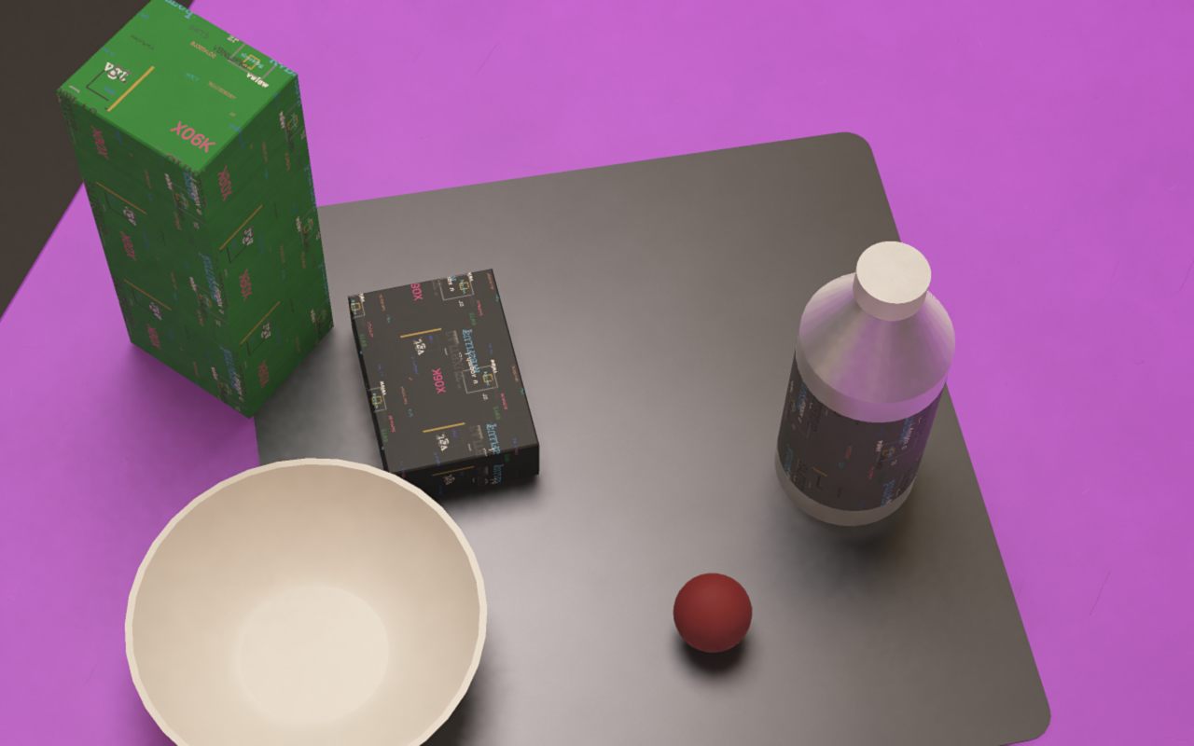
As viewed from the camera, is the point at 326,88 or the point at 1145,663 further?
the point at 326,88

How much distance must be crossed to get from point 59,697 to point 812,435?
34.6 centimetres

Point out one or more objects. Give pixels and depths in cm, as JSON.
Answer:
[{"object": "bottle", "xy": [864, 389], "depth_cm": 91.1}]

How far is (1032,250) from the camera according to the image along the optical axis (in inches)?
42.97

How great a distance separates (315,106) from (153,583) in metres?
0.292

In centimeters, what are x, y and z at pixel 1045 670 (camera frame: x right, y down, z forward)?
(19.8, 13.2, 97.5)

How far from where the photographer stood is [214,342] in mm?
984

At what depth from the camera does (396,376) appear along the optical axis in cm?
100.9

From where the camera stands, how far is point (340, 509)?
3.217 feet

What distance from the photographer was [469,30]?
3.786 feet

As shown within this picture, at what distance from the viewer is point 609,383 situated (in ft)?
3.427

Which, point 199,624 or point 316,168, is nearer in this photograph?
point 199,624

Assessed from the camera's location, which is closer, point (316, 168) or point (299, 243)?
point (299, 243)

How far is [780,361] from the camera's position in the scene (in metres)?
1.053

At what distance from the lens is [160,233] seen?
928 millimetres

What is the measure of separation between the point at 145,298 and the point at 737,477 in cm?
28.2

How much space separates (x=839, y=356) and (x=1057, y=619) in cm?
17.6

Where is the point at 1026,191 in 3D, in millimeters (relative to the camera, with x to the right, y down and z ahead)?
(216, -91, 1110)
